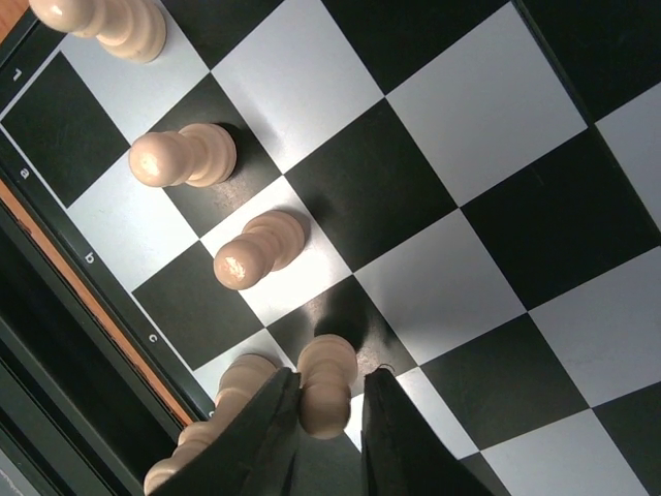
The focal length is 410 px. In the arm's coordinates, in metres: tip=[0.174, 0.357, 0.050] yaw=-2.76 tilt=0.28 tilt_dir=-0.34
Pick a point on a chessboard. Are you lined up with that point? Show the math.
Chessboard: pixel (462, 150)
Where the gripper would land: (335, 390)
Offset right in the picture ≈ 0.025 m
Offset up in the picture ≈ 0.055 m
Picture right, in the arm's axes = (cos(yaw), sin(yaw)) = (cos(-2.76), sin(-2.76)) = (-0.928, -0.372)
Picture up, in the arm's axes = (-sin(yaw), cos(yaw)) = (0.372, -0.928)
Move = offset right × picture right + offset up × picture up = 0.025 × (-0.928, -0.372) + 0.055 × (0.372, -0.928) = (-0.003, -0.060) m
Target = tip + move = (0.174, 0.357) + (-0.003, -0.060) = (0.171, 0.297) m
Distance to move = √((-0.003)² + (-0.060)²) = 0.060 m
Lined up (within 0.02 m)? 0.060 ≥ 0.02, so no
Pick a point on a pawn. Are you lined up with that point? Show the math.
Pawn: pixel (196, 155)
Where the gripper would land: (335, 390)
Offset right in the picture ≈ -0.033 m
Offset up in the picture ≈ 0.053 m
Picture right, in the arm's axes = (cos(yaw), sin(yaw)) = (cos(-2.76), sin(-2.76)) = (-0.928, -0.372)
Picture up, in the arm's axes = (-sin(yaw), cos(yaw)) = (0.372, -0.928)
Move = offset right × picture right + offset up × picture up = -0.033 × (-0.928, -0.372) + 0.053 × (0.372, -0.928) = (0.050, -0.037) m
Target = tip + move = (0.174, 0.357) + (0.050, -0.037) = (0.224, 0.320) m
Distance to move = √(0.050² + (-0.037)²) = 0.062 m
Lined up (within 0.02 m)? 0.062 ≥ 0.02, so no
